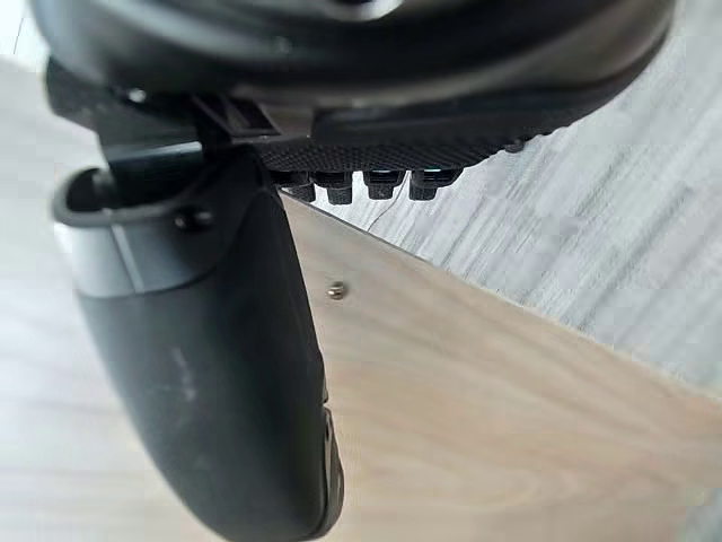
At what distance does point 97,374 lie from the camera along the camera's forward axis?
145mm

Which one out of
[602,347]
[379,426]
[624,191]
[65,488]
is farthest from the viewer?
[624,191]

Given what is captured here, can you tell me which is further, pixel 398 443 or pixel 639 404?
pixel 639 404

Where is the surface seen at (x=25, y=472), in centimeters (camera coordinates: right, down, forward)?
(-14.9, 8.7, 14.4)

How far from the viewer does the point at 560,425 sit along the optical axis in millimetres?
281

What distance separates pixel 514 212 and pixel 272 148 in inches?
31.62

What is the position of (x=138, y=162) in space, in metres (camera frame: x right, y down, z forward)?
(-0.033, -0.016, 0.049)

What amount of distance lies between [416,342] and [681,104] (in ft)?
2.911

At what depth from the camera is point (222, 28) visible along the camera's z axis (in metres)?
0.041

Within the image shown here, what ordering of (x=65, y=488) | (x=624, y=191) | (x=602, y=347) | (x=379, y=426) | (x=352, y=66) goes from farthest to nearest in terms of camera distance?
1. (x=624, y=191)
2. (x=602, y=347)
3. (x=379, y=426)
4. (x=65, y=488)
5. (x=352, y=66)

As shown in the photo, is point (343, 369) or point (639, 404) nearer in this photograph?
point (343, 369)

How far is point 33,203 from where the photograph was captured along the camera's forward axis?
0.400 feet

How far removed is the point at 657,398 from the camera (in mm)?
332

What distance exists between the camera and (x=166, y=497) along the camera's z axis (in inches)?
6.72

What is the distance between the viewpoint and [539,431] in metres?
0.274

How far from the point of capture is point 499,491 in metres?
0.275

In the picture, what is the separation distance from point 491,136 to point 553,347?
236 mm

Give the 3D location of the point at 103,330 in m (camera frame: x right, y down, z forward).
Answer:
(-0.039, 0.008, 0.051)

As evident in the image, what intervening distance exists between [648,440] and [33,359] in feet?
1.621

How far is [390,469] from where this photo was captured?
22.4 centimetres

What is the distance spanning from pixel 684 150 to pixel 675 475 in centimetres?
68.0

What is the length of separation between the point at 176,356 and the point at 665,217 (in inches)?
39.79

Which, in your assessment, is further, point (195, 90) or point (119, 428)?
point (119, 428)
